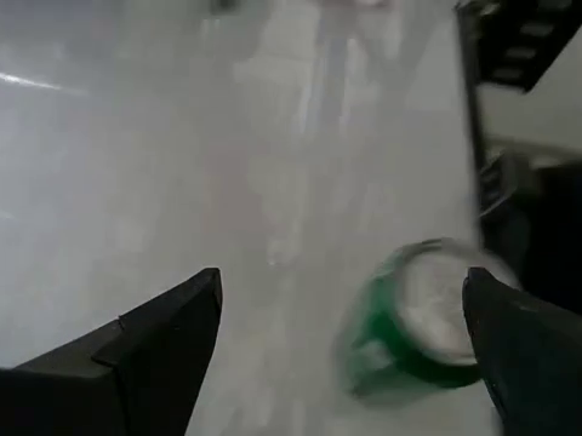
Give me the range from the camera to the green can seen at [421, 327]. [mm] Around 151 millimetres.
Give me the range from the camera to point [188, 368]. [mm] Around 85 millimetres.
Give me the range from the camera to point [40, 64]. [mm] Around 377 millimetres.
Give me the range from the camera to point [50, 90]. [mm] Around 362 millimetres.
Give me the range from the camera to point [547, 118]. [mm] Around 1677 millimetres.
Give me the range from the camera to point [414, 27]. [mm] Around 461 millimetres.
